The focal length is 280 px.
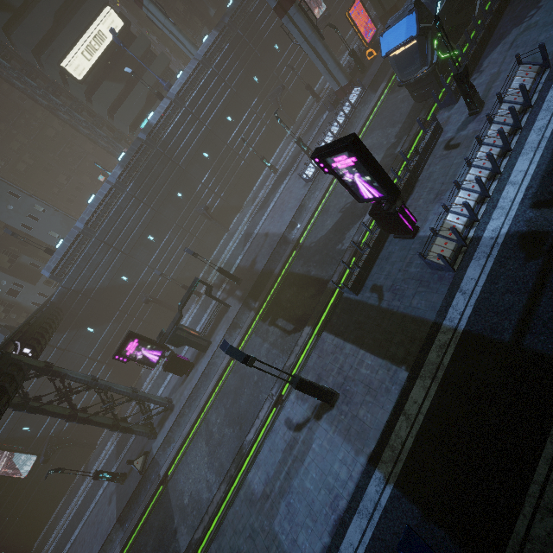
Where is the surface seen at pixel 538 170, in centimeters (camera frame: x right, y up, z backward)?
(1002, 404, -1056)

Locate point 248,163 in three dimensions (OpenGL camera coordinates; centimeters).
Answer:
(-375, 1508, -3697)

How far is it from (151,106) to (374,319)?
46.2 m

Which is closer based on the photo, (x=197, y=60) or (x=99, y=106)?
(x=197, y=60)

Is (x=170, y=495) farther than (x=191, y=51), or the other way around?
(x=191, y=51)

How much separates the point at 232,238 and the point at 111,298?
15.3m

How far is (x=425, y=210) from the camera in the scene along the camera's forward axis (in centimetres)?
1366

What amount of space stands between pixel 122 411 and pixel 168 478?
1522cm

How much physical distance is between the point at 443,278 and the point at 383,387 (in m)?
5.00

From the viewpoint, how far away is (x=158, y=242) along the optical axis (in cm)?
3291

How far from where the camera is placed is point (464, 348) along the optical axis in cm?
940

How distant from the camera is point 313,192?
24750 mm

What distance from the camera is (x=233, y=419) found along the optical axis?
59.6 feet

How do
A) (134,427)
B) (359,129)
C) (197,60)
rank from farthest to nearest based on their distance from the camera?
(197,60) → (359,129) → (134,427)

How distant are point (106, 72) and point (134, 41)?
5.67 meters

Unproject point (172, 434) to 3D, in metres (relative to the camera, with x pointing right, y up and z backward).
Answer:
(-8.11, -12.29, -21.55)

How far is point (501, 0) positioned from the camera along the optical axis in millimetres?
16578

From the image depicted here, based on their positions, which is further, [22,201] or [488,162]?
[22,201]

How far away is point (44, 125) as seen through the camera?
54438 millimetres

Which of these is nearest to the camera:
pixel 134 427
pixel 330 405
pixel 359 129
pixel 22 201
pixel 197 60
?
pixel 330 405

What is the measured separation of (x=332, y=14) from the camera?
39.8m

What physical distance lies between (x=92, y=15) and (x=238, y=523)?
181ft

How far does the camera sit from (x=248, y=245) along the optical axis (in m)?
28.6
